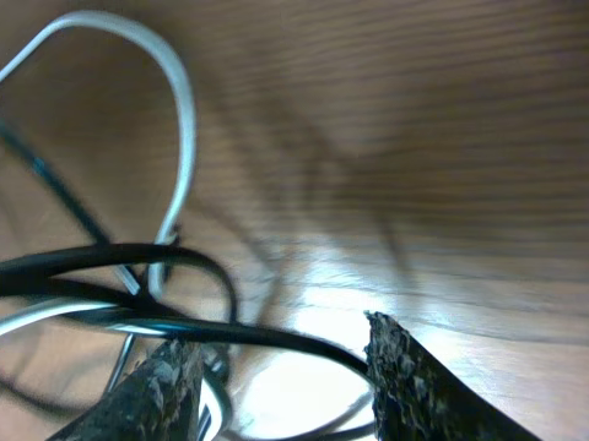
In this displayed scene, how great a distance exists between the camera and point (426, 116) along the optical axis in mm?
137

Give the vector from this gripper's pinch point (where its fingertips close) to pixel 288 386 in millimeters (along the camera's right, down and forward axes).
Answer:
(2, 32, 64)

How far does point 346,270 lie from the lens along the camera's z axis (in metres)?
0.149

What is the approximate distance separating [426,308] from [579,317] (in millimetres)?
46

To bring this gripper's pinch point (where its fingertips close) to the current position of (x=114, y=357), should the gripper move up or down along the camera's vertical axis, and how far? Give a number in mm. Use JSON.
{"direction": "down", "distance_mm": 30}

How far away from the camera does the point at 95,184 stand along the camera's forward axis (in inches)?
7.03

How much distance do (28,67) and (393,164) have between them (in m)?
0.177

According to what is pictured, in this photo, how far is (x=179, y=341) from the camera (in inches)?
3.26

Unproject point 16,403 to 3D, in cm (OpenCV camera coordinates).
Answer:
(-14.9, 9.8, 20.5)

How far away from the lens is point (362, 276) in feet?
0.485

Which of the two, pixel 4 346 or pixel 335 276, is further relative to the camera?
pixel 4 346

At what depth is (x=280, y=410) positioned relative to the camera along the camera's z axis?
0.529ft

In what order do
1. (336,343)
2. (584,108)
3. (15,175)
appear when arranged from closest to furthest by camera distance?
(584,108) → (336,343) → (15,175)

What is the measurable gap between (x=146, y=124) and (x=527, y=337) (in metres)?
0.165

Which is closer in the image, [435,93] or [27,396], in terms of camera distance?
[435,93]

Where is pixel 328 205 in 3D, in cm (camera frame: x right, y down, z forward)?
(1.2, -0.6, 14.9)

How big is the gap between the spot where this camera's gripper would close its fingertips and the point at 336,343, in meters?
0.063

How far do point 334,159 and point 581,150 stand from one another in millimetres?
77

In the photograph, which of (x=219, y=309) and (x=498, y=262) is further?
(x=219, y=309)

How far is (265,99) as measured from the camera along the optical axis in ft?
0.501

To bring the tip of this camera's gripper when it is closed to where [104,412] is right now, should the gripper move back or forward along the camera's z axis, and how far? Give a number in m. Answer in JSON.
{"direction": "back", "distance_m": 0.037}

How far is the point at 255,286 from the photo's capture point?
0.160 meters

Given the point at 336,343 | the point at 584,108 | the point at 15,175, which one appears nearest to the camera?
the point at 584,108

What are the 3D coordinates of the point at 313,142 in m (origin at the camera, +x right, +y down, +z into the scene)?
(0.007, -0.029, 0.149)

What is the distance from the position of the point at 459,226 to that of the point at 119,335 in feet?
0.502

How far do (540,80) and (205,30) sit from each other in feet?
0.398

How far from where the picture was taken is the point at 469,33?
13.2 centimetres
